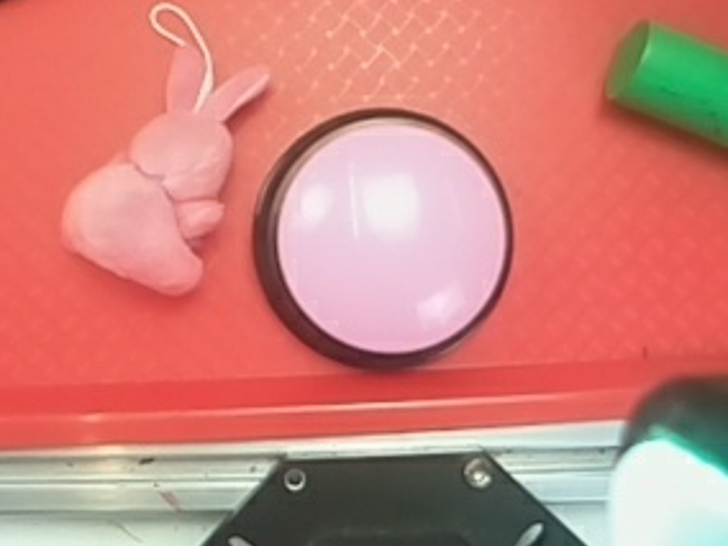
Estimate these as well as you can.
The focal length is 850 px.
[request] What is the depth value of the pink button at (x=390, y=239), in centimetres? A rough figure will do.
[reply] Its depth is about 28 centimeters.
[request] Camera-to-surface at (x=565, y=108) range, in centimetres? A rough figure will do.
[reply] I'd estimate 31 centimeters.
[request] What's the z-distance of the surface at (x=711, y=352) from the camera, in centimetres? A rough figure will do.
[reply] Its depth is about 32 centimeters.
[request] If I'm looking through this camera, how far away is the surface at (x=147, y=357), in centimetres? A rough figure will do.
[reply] Depth: 31 centimeters.
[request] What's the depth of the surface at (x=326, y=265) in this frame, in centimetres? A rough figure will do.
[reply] The surface at (x=326, y=265) sits about 28 centimeters away.
